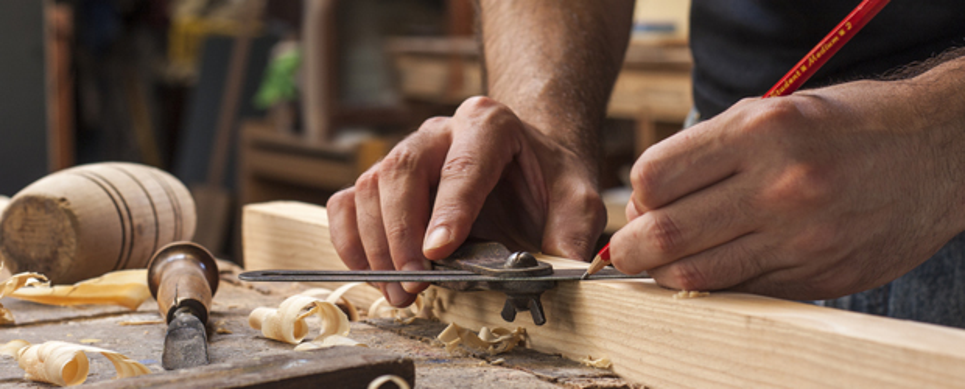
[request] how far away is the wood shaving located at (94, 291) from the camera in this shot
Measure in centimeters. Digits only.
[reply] 58.1
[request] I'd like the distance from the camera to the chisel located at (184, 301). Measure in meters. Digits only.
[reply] 0.508
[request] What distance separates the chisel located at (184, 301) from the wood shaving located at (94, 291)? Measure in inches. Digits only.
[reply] 3.8
